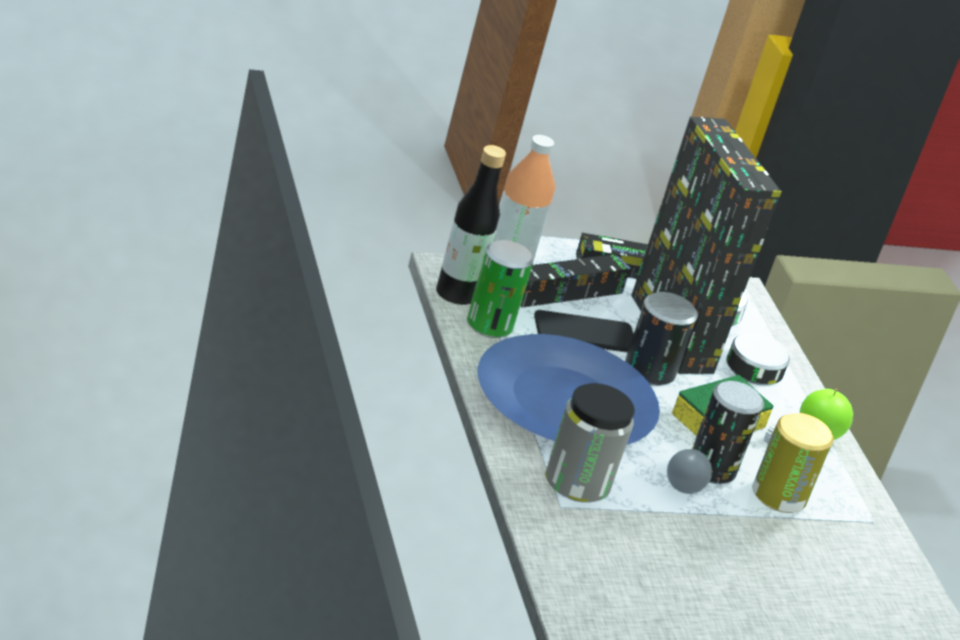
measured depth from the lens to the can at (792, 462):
2.40 m.
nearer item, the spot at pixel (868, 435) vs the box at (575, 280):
The box at (575, 280).
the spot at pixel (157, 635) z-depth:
2.97 m.
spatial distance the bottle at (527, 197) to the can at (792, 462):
0.55 m.
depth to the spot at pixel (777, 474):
2.42 m.
